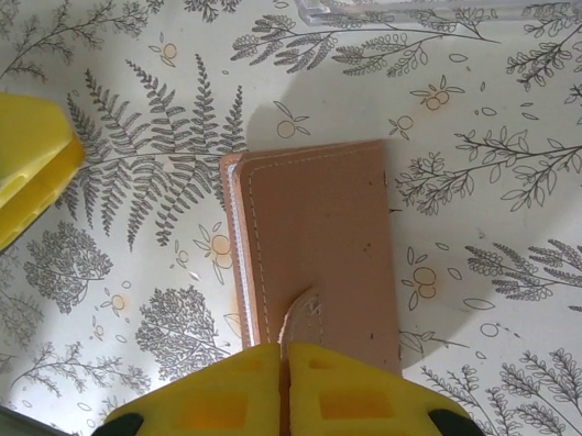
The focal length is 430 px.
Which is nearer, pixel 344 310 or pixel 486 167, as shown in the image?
pixel 344 310

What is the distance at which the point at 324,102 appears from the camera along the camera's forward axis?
18.5 cm

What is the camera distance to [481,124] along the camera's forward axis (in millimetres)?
164

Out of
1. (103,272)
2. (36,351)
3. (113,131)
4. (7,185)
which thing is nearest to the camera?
(7,185)

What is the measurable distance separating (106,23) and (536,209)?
223 mm

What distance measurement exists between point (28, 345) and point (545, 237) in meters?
0.311

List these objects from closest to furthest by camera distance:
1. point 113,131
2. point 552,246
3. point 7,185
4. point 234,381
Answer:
point 234,381 < point 7,185 < point 552,246 < point 113,131

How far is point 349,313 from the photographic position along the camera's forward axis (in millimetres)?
149

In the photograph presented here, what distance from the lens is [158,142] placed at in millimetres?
220

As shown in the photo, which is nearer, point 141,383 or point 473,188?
point 473,188

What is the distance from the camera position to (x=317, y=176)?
0.132 meters

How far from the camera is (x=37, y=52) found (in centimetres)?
24.1

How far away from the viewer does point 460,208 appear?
6.79 inches

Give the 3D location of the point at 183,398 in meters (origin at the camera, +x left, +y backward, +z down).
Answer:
(0.017, -0.069, 0.029)

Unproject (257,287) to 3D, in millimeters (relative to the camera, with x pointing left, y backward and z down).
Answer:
(8, -108, 17)

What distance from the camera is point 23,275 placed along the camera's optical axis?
0.277 metres

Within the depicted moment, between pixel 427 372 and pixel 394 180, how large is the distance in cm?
8.5

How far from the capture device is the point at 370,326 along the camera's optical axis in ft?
0.535

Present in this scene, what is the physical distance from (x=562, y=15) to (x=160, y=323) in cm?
23.2

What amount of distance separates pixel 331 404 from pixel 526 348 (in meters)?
0.134

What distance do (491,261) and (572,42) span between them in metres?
0.084

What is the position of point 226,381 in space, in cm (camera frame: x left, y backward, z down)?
(1.1, -7.4, 2.8)

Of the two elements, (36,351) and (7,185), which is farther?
(36,351)
